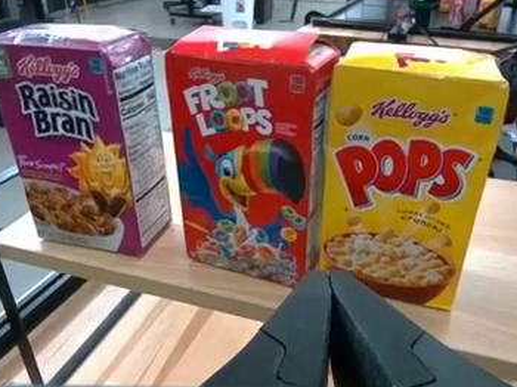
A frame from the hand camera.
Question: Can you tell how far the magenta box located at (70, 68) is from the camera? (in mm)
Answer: ~232 mm

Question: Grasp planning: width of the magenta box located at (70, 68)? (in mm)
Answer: ~81 mm

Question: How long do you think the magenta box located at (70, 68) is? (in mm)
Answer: ~121 mm

